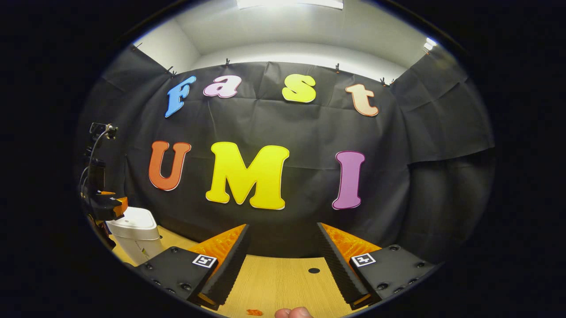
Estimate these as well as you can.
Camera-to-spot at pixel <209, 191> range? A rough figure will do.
around 0.56 m
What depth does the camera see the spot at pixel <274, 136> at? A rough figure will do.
around 0.62 m
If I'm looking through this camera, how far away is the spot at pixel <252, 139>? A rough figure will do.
around 0.61 m
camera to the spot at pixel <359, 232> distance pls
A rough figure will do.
around 0.58 m
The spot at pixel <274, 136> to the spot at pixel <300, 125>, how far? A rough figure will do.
around 0.14 m
